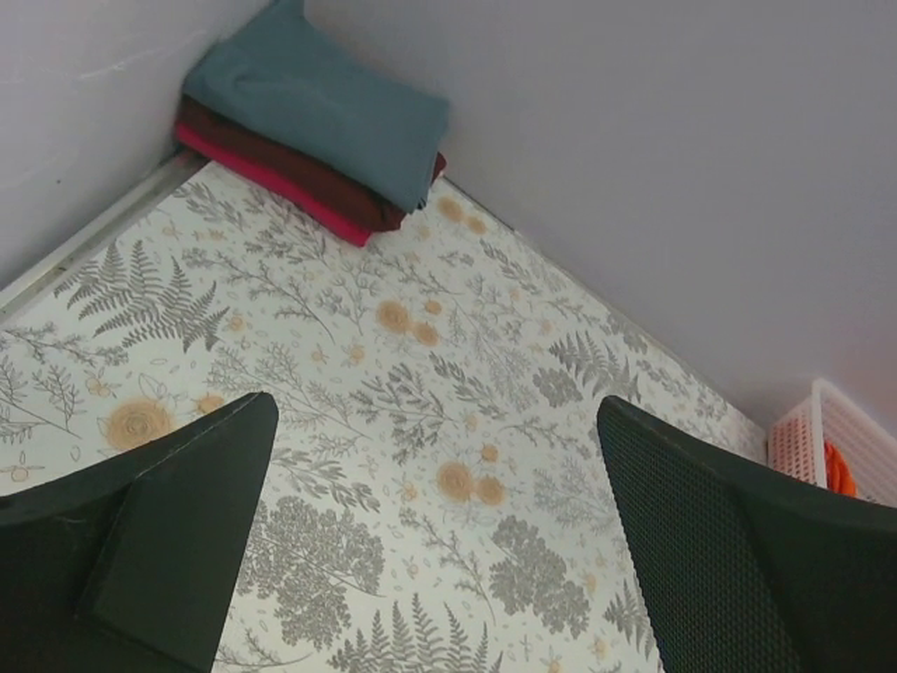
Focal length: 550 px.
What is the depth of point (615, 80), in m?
0.60
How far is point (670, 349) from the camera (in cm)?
83.4
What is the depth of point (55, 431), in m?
0.39
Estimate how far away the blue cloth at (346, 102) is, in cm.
55.2
